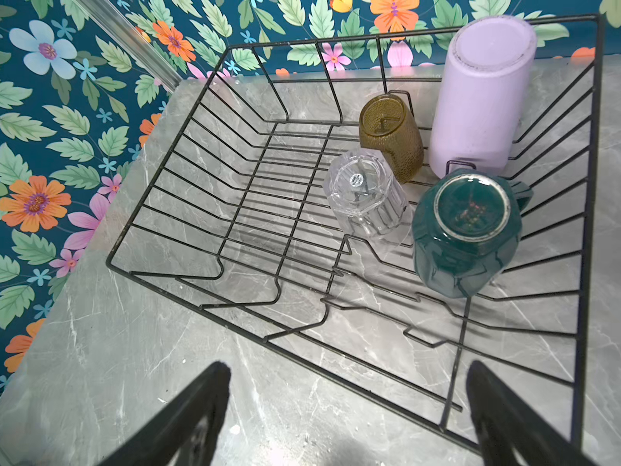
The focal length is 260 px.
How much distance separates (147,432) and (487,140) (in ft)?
0.90

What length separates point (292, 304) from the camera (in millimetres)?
351

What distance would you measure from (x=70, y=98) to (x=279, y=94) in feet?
1.45

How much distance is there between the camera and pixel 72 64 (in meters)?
0.59

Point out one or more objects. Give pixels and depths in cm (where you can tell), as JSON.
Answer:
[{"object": "upside-down lilac tumbler", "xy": [478, 100], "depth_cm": 18.5}, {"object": "black wire dish rack", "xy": [418, 32]}]

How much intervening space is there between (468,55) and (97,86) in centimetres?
75.8

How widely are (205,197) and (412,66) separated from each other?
422 millimetres

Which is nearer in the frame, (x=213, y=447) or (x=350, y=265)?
(x=213, y=447)

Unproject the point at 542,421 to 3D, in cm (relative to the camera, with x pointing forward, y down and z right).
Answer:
(6.1, 4.5, 5.9)

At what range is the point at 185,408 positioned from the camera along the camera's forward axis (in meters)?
0.08

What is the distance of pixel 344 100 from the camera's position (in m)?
0.43

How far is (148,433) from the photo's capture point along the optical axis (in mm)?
68

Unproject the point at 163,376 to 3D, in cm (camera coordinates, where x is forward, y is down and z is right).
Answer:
(40.4, 18.9, -20.2)

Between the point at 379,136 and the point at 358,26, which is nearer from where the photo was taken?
the point at 379,136

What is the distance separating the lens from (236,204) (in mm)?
457

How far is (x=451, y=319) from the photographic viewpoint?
0.864 ft

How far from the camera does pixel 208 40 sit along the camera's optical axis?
0.56 m

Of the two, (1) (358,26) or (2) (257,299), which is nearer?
(2) (257,299)
